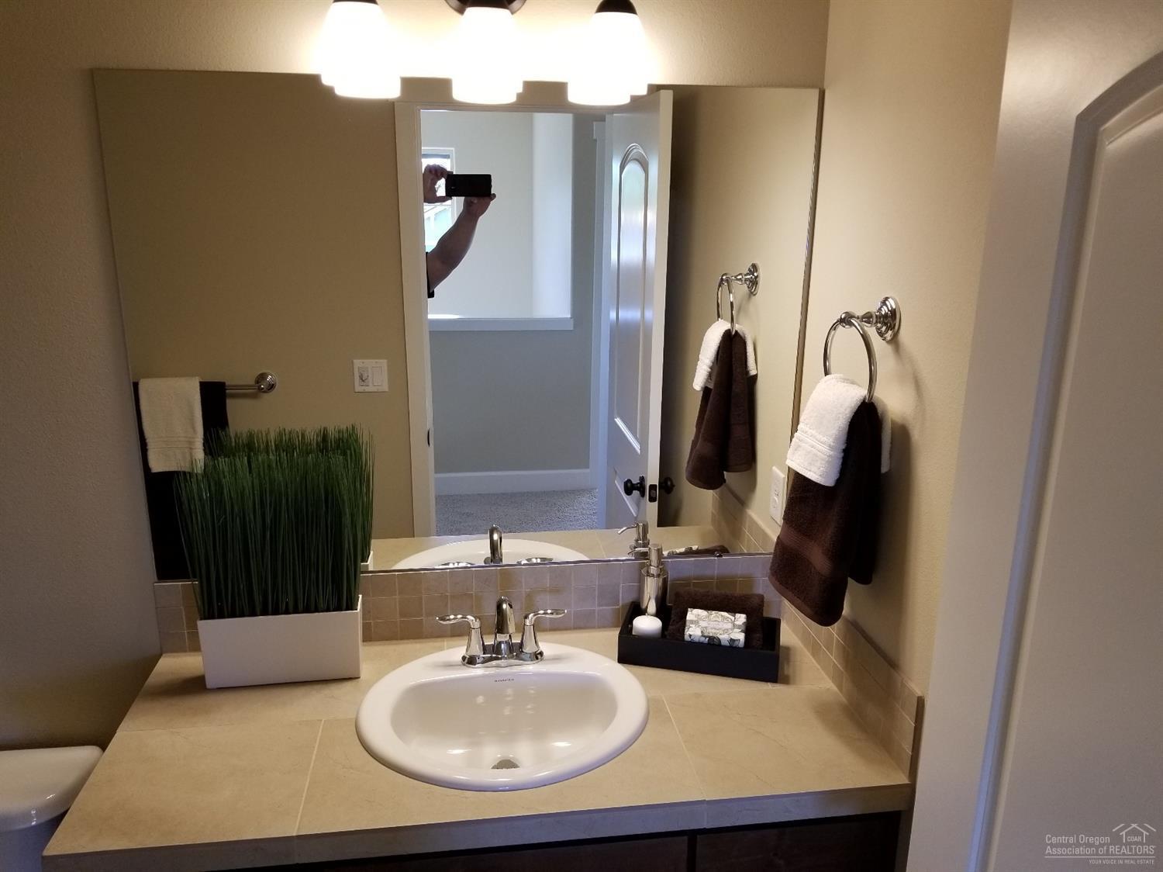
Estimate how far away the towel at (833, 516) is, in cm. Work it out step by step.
Opposite edges: (866, 400), (813, 622)
True size ≈ 39.0 cm
Size in pixels = sqrt((866 - 813)^2 + (622 - 400)^2) = 228 px
Focal length ≈ 870 px
Distance from the camera = focal length * true size / size in pixels = 870 * 39.0 / 228 = 148.8 cm
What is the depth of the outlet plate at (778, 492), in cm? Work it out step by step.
Opposite edges: (779, 468), (776, 523)
True size ≈ 12.1 cm
Size in pixels = sqrt((779 - 776)^2 + (523 - 468)^2) = 55 px
Distance from the camera = focal length * true size / size in pixels = 870 * 12.1 / 55 = 191.4 cm
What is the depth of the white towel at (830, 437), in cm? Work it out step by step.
Opposite edges: (843, 376), (807, 478)
True size ≈ 17.9 cm
Size in pixels = sqrt((843 - 807)^2 + (478 - 376)^2) = 108 px
Distance from the camera = focal length * true size / size in pixels = 870 * 17.9 / 108 = 144.2 cm
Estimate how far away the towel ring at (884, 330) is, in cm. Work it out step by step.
Opposite edges: (899, 307), (866, 393)
True size ≈ 14.9 cm
Size in pixels = sqrt((899 - 866)^2 + (393 - 307)^2) = 92 px
Distance from the camera = focal length * true size / size in pixels = 870 * 14.9 / 92 = 140.9 cm
